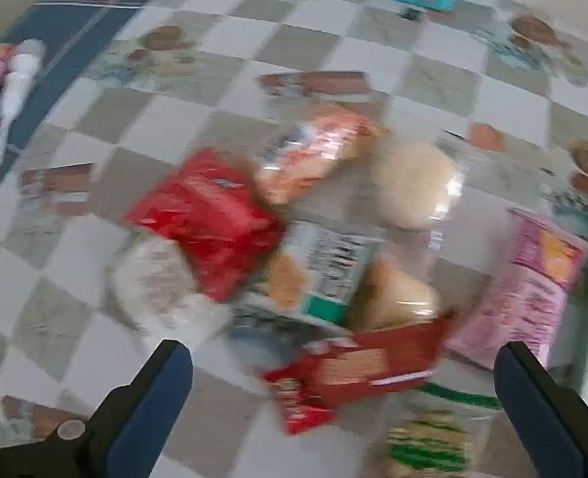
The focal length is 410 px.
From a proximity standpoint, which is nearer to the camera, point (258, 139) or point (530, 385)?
point (530, 385)

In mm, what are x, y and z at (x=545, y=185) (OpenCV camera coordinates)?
(190, -41, 265)

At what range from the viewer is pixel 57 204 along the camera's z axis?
0.996 ft

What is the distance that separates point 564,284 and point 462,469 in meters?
0.123

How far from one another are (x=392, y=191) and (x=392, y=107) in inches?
4.17

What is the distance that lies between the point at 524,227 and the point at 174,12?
0.415m

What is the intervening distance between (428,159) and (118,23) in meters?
0.397

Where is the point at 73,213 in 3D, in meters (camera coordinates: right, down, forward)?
(-0.181, -0.020, 0.298)

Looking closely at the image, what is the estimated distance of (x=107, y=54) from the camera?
38.0 centimetres

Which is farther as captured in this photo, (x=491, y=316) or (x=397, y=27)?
(x=397, y=27)

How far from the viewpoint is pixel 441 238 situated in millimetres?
257

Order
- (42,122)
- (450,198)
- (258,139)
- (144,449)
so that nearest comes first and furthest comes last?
(144,449)
(450,198)
(258,139)
(42,122)

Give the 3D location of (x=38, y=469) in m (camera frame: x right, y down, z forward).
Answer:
(-0.052, 0.045, 0.060)

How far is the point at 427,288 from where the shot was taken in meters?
0.225

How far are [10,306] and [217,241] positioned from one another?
0.197 meters

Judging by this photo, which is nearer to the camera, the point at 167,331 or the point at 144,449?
the point at 144,449

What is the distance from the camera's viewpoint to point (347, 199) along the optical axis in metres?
0.276

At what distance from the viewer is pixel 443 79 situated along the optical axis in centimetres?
31.6

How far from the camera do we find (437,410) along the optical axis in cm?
21.3

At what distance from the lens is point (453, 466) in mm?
181

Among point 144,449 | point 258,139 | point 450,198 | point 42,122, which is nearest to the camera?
point 144,449

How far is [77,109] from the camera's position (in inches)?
13.72

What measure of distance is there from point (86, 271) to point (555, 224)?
346 millimetres
